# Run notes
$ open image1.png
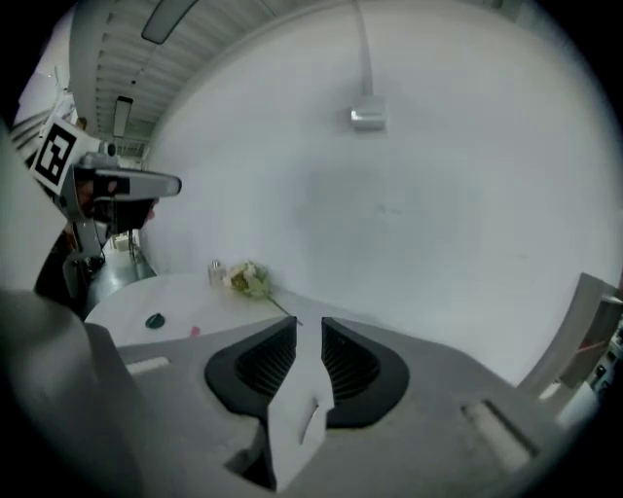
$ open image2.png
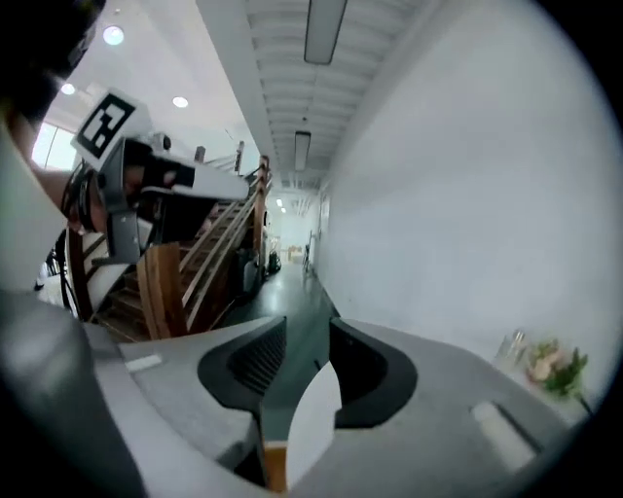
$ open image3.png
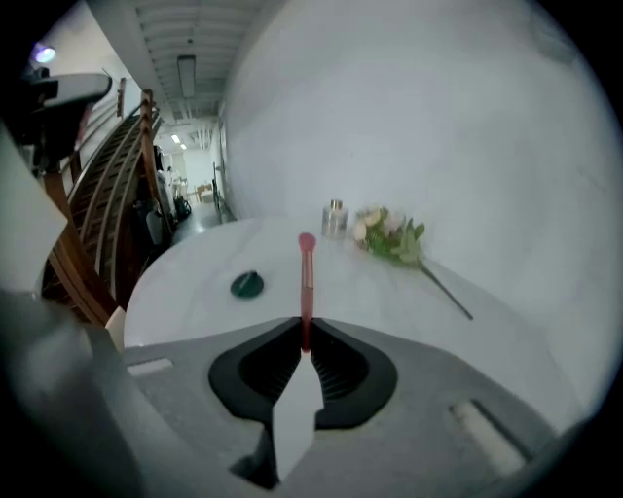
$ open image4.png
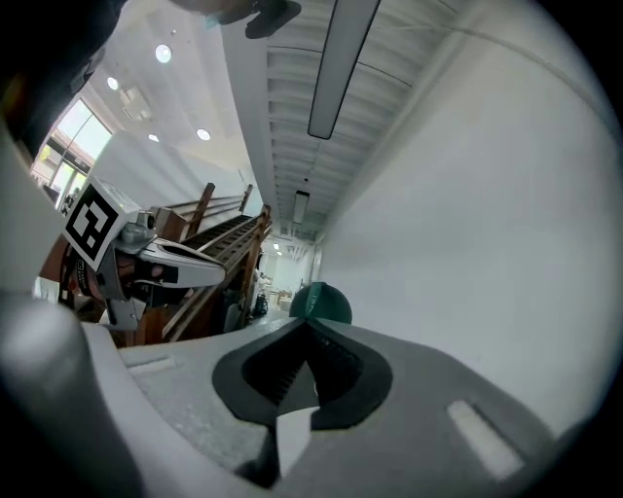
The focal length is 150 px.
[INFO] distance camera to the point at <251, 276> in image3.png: 23 centimetres
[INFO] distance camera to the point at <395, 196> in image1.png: 32 centimetres
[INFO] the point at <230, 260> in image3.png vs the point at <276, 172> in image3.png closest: the point at <230, 260> in image3.png
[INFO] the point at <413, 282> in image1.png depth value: 32 centimetres
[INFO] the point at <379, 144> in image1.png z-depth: 31 centimetres
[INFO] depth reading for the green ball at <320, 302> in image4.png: 11 centimetres
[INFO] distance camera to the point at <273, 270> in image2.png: 371 centimetres
